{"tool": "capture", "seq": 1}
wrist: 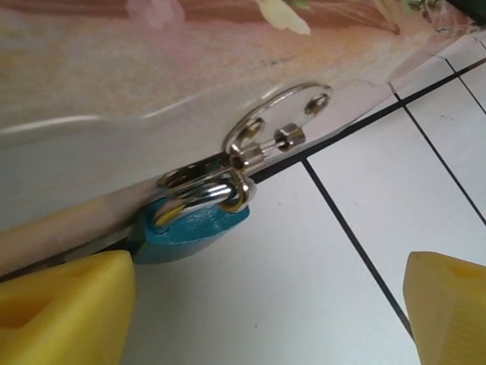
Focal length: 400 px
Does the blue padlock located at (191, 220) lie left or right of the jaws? Left
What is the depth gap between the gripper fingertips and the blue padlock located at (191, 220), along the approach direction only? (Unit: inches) Around 0.2 inches
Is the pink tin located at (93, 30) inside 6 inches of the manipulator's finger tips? Yes
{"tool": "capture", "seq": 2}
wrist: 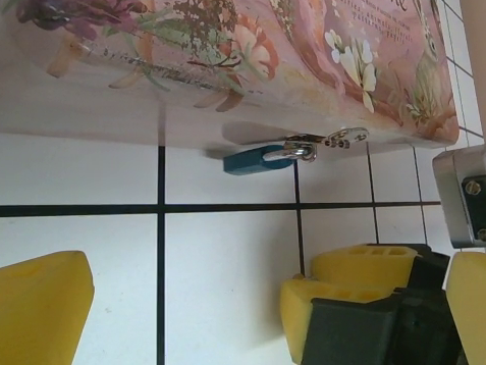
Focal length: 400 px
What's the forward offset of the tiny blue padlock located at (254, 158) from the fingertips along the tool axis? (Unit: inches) Around 3.5 inches
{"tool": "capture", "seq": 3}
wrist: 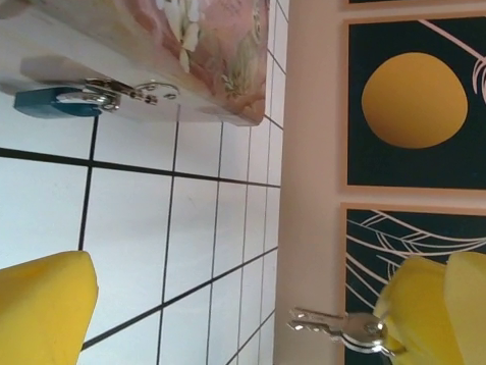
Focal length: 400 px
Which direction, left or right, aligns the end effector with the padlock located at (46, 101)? Left
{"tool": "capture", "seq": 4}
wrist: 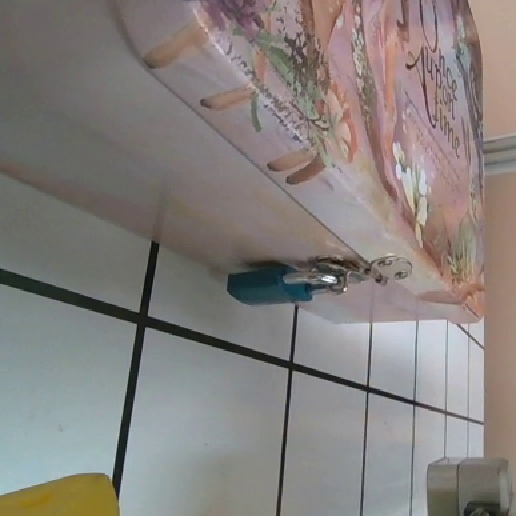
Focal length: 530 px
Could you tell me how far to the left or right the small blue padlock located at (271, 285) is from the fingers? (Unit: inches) Left: 1.0 inches
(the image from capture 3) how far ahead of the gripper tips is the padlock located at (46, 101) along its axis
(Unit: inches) Around 2.8 inches
